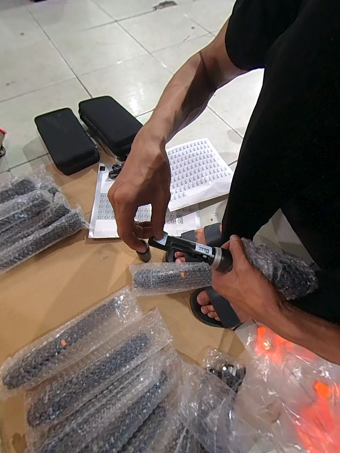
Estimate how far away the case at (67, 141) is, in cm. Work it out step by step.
Edge pixels: (53, 111), (82, 169)
Real size ~ 23.1 cm
Apparent size = sqrt((82 - 53)**2 + (169 - 111)**2) = 65 px
Focal length ~ 180 px
Distance = focal length * real size / apparent size = 180 * 23.1 / 65 = 64.0 cm
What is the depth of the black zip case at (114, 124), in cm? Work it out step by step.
Edge pixels: (79, 103), (130, 150)
Real size ~ 25.6 cm
Apparent size = sqrt((130 - 79)**2 + (150 - 103)**2) = 69 px
Distance = focal length * real size / apparent size = 180 * 25.6 / 69 = 66.8 cm
